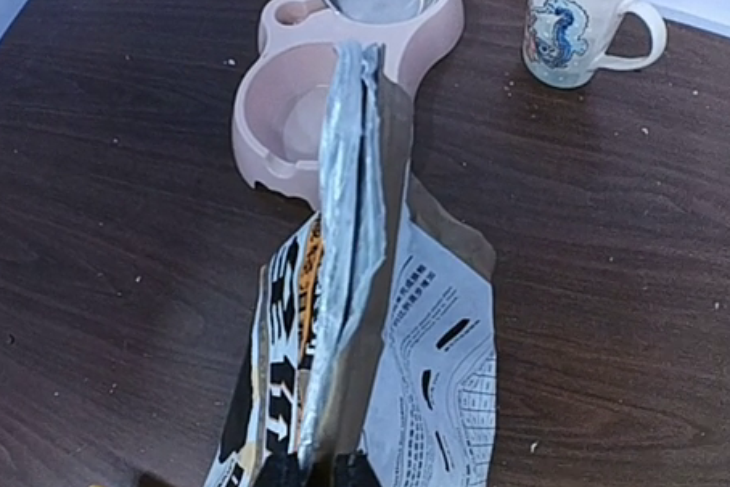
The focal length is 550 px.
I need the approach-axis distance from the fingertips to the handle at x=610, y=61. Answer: 366 mm.
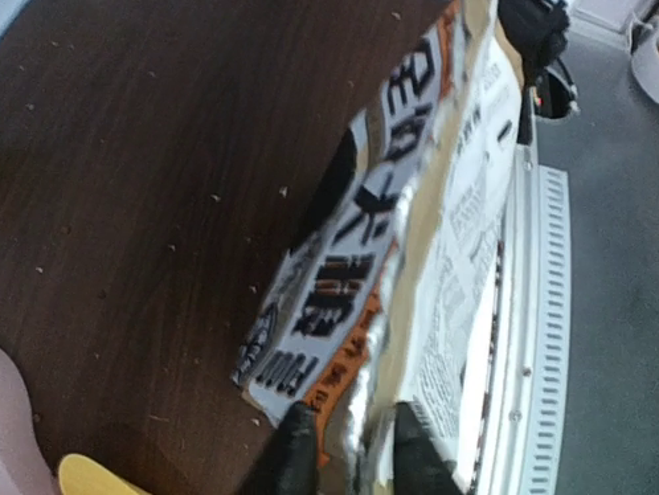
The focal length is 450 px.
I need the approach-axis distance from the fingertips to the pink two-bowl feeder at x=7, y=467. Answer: 65 mm.
